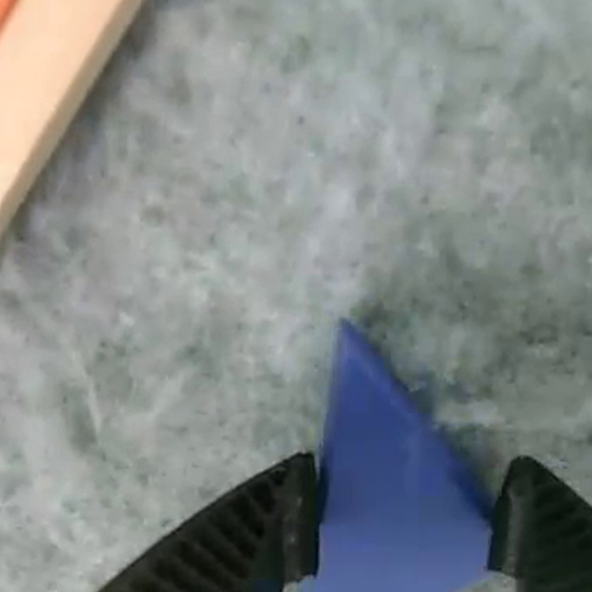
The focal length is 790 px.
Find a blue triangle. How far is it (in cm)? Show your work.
Location: (403, 526)
Endpoints: (326, 508), (489, 533)
Size in the image = sqrt((489 - 326)^2 + (533 - 508)^2) = 165 px
Real size: about 2.6 cm
Distance from the camera = focal length * real size / size in the image = 790 * 2.6 / 165 = 12.4 cm
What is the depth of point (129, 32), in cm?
10.5
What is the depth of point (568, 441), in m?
0.128
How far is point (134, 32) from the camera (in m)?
0.105
